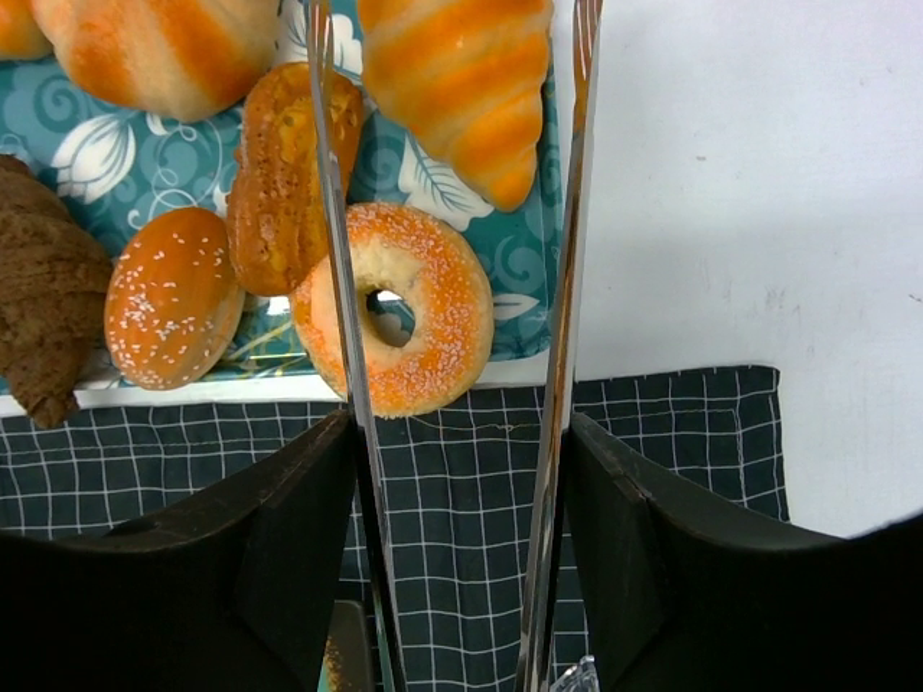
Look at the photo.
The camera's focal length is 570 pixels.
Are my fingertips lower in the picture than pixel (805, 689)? No
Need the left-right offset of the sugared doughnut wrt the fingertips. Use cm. Left: 1.6 centimeters
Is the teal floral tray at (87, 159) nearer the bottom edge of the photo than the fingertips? No
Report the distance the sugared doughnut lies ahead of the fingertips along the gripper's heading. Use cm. Roughly 8.0 centimeters
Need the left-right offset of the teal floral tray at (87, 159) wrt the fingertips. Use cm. Left: 18.2 centimeters
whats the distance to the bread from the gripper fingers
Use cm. Roughly 14.0 centimeters
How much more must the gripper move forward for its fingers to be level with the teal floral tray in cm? Roughly 16.5 centimeters
